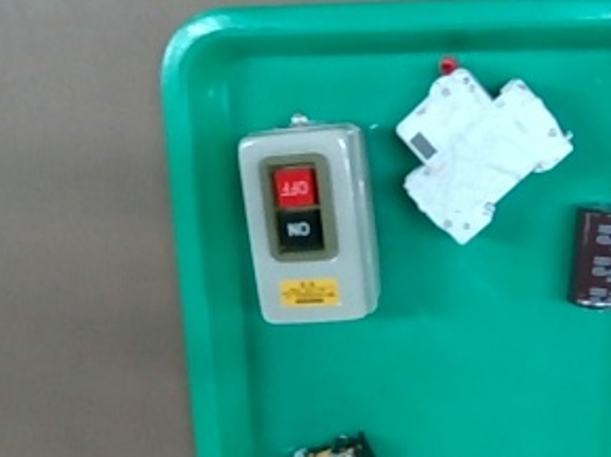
The surface at (x=576, y=106) is at a depth of 41 centimetres.
The camera's distance to the surface at (x=607, y=272) comes out to 40 centimetres.
Seen from the camera, the surface at (x=239, y=451) lies at a depth of 48 centimetres.
In this image, the depth of the surface at (x=525, y=443) is roughly 45 centimetres.
Out of the surface at (x=597, y=310) and the surface at (x=70, y=209), closest to the camera is the surface at (x=597, y=310).
Relative to the camera, the surface at (x=498, y=306) sits at a depth of 44 centimetres.
